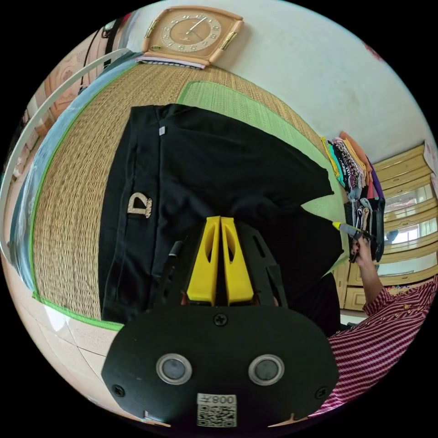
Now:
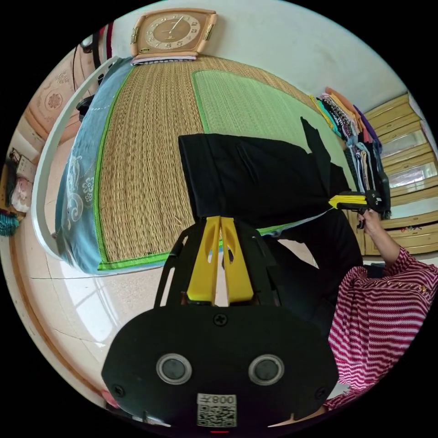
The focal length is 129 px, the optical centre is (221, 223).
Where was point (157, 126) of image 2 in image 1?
[104, 147]
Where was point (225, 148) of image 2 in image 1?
[167, 199]
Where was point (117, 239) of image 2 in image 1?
[42, 278]
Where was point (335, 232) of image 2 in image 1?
[311, 308]
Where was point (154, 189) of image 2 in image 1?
[71, 239]
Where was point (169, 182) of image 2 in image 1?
[86, 235]
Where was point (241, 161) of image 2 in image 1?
[186, 223]
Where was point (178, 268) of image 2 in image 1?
on the gripper
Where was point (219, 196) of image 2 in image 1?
[132, 277]
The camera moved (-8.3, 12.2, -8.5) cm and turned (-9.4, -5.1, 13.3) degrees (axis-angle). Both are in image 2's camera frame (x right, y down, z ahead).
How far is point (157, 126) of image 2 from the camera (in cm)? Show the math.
Match in image 1: (104, 147)
Lens distortion: too large to triangulate
Depth ≈ 23.9 cm
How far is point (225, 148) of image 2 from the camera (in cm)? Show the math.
Match in image 1: (167, 199)
Lens distortion: too large to triangulate
Depth ≈ 26.8 cm
